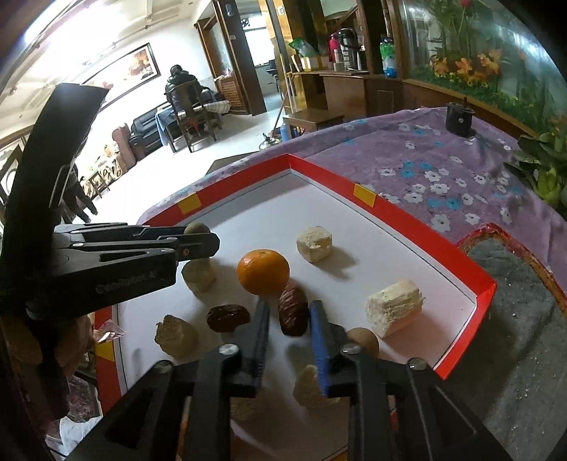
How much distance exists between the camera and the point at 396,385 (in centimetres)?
5.9

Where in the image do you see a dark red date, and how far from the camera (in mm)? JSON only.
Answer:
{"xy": [292, 310], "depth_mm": 114}

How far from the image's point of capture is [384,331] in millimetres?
106

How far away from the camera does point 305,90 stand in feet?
5.32

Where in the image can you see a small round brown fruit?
(362,339)

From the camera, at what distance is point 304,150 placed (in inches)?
12.01

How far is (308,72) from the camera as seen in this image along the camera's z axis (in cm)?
132.5

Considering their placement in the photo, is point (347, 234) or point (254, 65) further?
point (254, 65)

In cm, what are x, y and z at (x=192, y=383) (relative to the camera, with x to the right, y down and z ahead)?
(-3.2, 4.5, 6.1)

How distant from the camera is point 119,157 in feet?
9.44

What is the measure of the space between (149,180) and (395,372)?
10.109 ft

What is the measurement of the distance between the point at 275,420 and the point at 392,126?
44.6 cm

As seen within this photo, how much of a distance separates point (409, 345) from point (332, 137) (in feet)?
1.04

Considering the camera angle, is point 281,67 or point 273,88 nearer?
point 281,67

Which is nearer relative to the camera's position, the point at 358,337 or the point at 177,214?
the point at 358,337

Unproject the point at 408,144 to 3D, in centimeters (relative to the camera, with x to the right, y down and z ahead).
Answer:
(19.6, -17.2, 27.9)

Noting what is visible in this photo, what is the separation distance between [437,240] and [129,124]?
499.5 centimetres

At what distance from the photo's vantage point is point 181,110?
2.22 meters

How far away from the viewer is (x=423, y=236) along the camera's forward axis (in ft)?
0.47
